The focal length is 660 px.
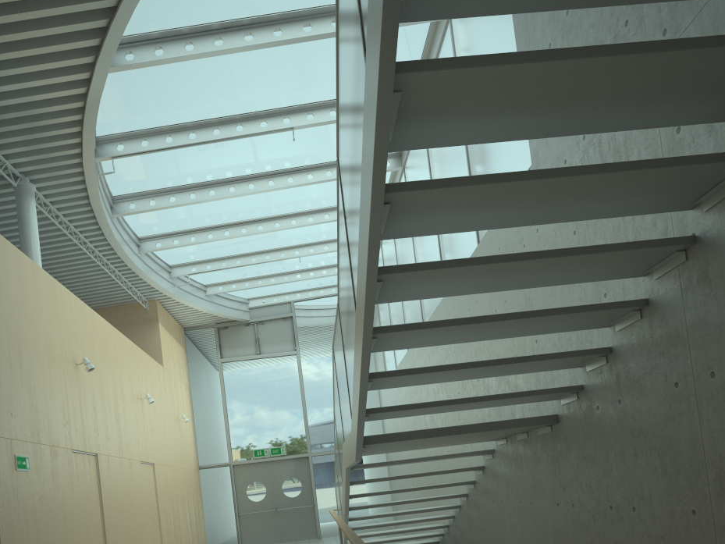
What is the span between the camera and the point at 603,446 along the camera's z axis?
13.8 ft

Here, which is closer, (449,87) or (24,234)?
(449,87)

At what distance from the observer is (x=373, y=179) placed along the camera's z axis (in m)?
2.56

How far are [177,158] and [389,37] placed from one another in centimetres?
814

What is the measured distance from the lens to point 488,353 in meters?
6.76

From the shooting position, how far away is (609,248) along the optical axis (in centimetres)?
324

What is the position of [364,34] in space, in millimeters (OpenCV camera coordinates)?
(3, -784, 2614)

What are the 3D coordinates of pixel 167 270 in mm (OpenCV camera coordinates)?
(-3892, -11, 13684)

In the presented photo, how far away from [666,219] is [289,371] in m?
13.9

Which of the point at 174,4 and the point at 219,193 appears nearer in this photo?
the point at 174,4

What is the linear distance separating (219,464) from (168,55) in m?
10.9

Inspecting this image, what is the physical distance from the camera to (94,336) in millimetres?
9309

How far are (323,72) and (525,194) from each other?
617 cm

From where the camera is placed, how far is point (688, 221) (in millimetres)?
3349

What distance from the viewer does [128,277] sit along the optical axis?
41.1ft

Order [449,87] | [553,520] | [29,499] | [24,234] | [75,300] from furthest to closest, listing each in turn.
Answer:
[75,300] → [24,234] → [29,499] → [553,520] → [449,87]

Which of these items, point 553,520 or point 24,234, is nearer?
point 553,520

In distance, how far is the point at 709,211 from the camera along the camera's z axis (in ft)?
10.5

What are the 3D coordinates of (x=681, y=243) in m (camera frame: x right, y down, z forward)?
(1.48, -0.12, 3.28)

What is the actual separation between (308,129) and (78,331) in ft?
13.4

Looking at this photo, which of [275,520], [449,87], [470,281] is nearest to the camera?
[449,87]

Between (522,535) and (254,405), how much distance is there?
37.4 feet

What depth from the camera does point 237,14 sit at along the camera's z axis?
7418mm
